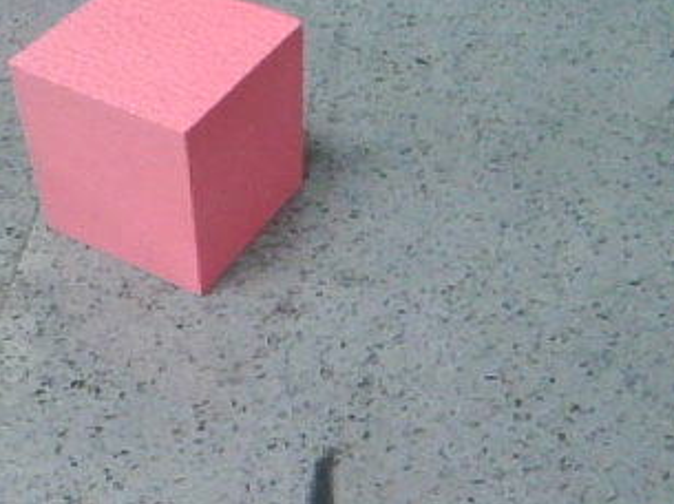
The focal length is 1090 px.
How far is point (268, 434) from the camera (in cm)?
29.1
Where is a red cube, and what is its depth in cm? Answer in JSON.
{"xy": [160, 100], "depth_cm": 28.9}
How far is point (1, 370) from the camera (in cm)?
30.7
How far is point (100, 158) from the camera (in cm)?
30.6
